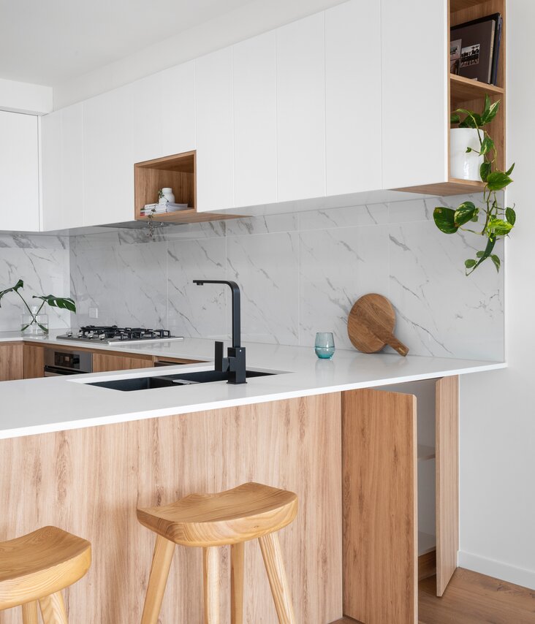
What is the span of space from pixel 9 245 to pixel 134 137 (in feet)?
5.74

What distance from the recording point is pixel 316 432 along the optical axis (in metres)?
2.55

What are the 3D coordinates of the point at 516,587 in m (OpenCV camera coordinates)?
(1.00, 1.11, 2.82)

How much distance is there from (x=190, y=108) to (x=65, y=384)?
5.95ft

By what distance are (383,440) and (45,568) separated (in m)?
1.38

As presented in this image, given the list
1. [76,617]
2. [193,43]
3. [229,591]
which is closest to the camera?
[76,617]

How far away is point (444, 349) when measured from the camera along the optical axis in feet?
10.2

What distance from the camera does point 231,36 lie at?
351 cm

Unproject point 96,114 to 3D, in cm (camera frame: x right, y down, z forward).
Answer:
(-104, -120, 427)

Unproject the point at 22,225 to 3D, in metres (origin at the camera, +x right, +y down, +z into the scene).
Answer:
(-1.66, -0.59, 4.75)

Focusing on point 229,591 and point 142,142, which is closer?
point 229,591

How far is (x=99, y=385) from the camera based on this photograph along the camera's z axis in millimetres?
2604

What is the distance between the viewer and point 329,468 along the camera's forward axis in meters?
2.60

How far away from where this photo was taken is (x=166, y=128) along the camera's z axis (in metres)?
3.77

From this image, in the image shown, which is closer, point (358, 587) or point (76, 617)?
point (76, 617)

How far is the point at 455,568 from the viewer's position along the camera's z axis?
3018mm

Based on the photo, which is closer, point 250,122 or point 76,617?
point 76,617

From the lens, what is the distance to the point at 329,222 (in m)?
3.56

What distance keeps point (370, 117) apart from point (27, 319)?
10.6 ft

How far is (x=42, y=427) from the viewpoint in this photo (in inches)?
66.7

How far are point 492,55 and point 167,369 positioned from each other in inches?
70.3

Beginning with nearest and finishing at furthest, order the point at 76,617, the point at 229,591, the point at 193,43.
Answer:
the point at 76,617 → the point at 229,591 → the point at 193,43

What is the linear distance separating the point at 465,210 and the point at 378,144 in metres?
0.42
